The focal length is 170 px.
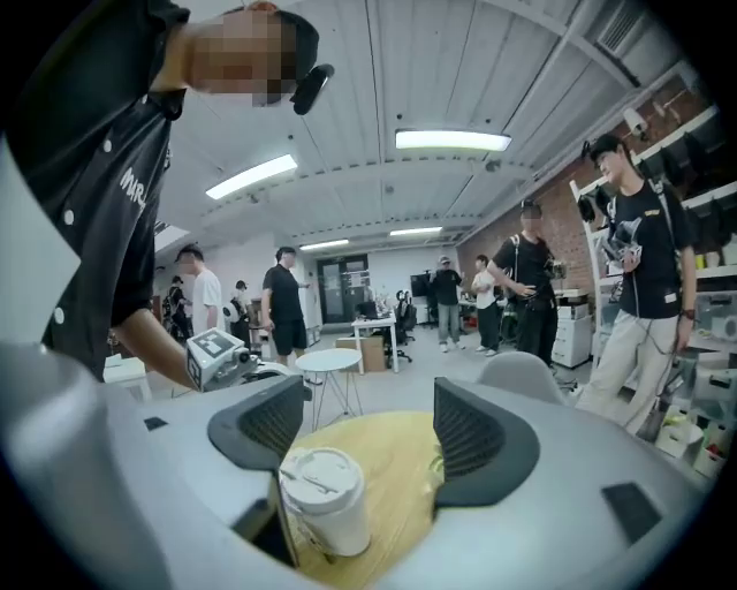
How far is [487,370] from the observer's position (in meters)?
0.623

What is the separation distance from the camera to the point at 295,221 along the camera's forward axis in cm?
348.8

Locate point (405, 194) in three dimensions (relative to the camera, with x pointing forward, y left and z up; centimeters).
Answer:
(287.9, -71.6, 177.7)

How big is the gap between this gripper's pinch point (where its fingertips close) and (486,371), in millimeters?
785

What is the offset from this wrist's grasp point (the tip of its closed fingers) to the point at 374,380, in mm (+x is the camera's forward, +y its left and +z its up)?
(2060, -120, -1117)

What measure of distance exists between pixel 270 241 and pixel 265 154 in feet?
7.528

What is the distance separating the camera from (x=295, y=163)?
1.436 metres

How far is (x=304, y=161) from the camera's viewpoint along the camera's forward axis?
1866 millimetres

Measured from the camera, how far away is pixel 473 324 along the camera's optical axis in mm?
4371

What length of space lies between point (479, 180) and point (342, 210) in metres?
2.555

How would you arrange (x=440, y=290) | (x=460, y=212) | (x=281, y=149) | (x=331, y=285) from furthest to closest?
(x=331, y=285) > (x=460, y=212) > (x=440, y=290) > (x=281, y=149)

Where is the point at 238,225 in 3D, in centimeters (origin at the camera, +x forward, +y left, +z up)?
(309.9, 269.9, 142.5)

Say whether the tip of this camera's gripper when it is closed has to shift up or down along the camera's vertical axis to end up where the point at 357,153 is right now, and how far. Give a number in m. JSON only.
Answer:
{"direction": "up", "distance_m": 1.793}

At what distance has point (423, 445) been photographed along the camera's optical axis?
334 mm

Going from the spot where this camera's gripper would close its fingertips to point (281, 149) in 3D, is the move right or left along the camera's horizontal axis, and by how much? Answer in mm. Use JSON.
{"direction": "left", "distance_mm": 976}

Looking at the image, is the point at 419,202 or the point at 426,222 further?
the point at 426,222

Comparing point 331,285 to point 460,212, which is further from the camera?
point 331,285

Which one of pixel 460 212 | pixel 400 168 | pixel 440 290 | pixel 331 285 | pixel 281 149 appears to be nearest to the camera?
pixel 281 149

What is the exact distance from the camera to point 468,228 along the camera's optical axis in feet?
13.816

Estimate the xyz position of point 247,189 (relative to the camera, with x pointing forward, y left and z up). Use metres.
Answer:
(2.135, 1.817, 1.569)

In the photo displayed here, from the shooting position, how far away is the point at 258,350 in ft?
10.887

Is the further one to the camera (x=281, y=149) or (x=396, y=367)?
(x=396, y=367)

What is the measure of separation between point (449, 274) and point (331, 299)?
347.3cm

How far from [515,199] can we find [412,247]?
3053 mm

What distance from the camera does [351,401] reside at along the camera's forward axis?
1.708 metres

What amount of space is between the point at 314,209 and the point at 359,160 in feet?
4.710

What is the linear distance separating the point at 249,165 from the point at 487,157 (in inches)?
125.96
